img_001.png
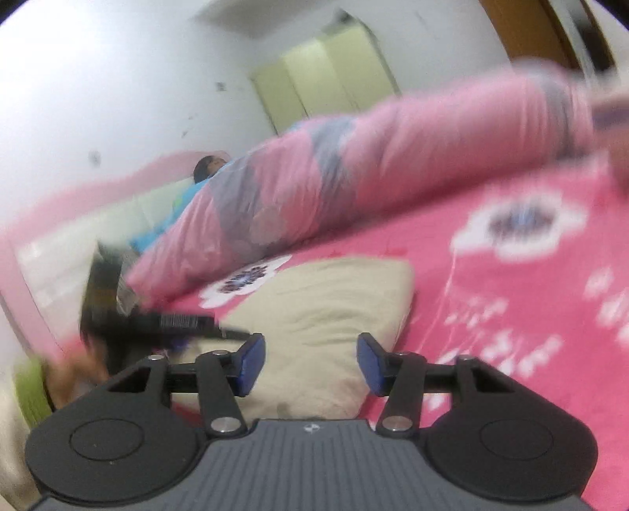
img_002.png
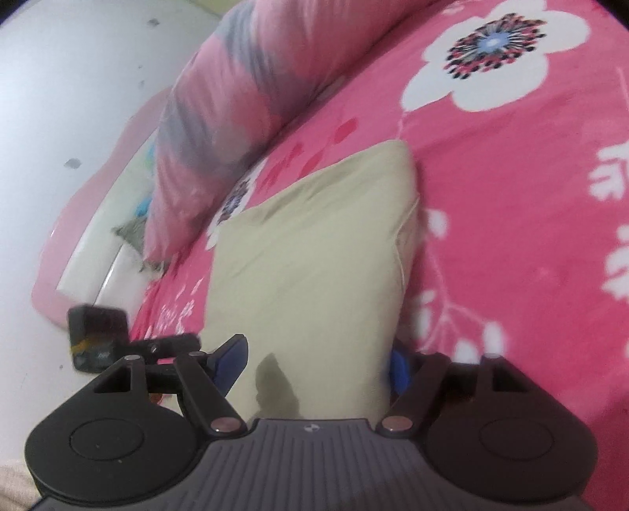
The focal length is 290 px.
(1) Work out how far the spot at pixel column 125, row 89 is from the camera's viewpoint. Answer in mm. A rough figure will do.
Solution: 1171 mm.
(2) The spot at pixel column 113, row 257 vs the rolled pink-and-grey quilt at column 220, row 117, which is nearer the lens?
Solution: The rolled pink-and-grey quilt at column 220, row 117.
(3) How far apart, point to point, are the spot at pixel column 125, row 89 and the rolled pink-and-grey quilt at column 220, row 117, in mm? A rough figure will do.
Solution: 1248 mm.
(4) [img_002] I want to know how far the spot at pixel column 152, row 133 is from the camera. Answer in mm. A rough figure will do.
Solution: 1209 mm.
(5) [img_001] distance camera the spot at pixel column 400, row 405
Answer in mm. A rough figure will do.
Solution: 65 mm.
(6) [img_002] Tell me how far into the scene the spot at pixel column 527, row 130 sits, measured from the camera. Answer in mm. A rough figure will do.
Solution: 131 mm.
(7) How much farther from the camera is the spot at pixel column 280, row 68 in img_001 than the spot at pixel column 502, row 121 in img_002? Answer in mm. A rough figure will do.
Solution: 1821 mm.
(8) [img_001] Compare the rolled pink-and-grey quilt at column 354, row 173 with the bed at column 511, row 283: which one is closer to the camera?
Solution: The bed.
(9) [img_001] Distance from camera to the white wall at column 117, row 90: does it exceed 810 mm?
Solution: Yep.
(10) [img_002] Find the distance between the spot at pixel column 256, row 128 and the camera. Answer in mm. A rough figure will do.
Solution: 596 mm.
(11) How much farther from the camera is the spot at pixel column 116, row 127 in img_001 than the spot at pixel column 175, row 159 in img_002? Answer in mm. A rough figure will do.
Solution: 511 mm.
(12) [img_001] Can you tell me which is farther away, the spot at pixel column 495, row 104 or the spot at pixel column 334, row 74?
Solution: The spot at pixel column 334, row 74.
